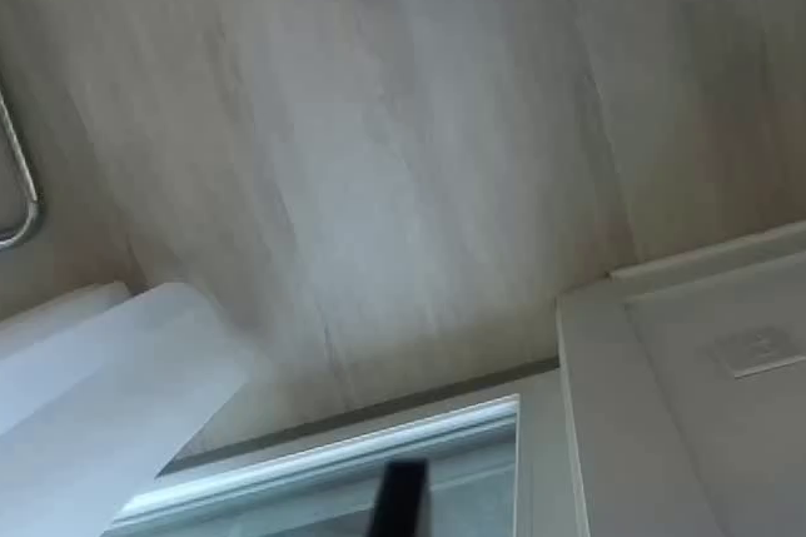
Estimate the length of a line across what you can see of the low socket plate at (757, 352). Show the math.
Real size ~ 7.7 cm
Edges: (715, 363), (794, 340)
Apparent size = sqrt((794 - 715)**2 + (363 - 340)**2) = 82 px
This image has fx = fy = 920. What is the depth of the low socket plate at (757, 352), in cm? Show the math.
Distance from the camera = focal length * real size / apparent size = 920 * 7.7 / 82 = 86.4 cm
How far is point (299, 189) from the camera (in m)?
1.253
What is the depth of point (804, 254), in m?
1.113
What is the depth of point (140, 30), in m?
1.194
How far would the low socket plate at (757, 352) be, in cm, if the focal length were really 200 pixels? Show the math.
Distance from the camera = focal length * real size / apparent size = 200 * 7.7 / 82 = 18.8 cm
